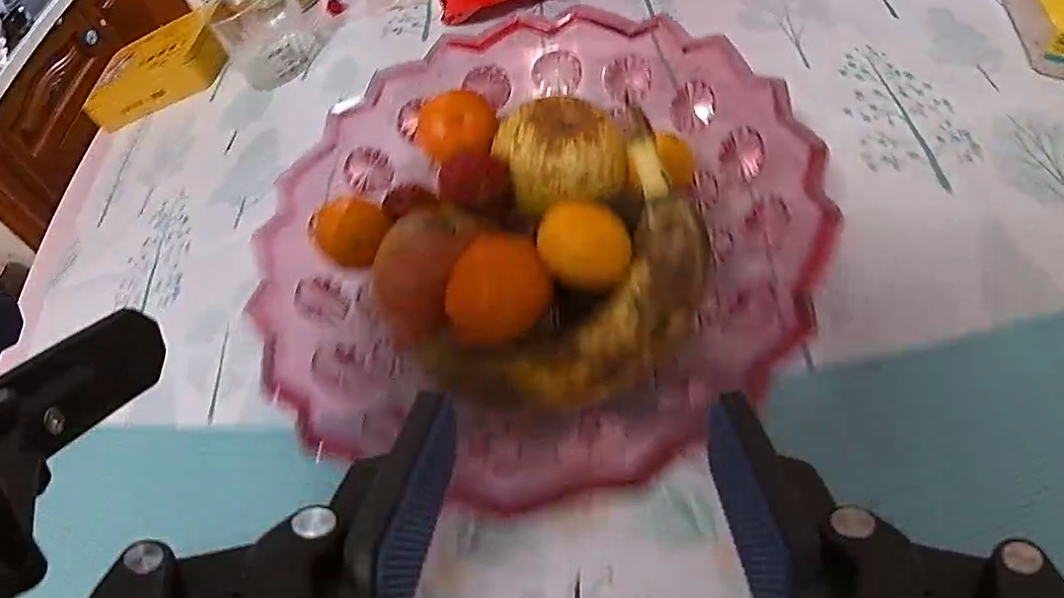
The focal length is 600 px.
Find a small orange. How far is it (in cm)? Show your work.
Position in the image: (455, 122)
Edge pixels: (414, 134), (495, 116)
Size in pixels = √((495 - 414)² + (134 - 116)²) = 83 px
Actual size ≈ 4.7 cm
Depth = focal length · actual size / size in pixels = 600 · 4.7 / 83 = 34.0 cm
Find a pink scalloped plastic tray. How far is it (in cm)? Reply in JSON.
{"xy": [773, 221], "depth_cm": 25.8}
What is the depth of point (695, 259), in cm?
23.3
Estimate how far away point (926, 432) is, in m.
0.24
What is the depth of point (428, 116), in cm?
31.8
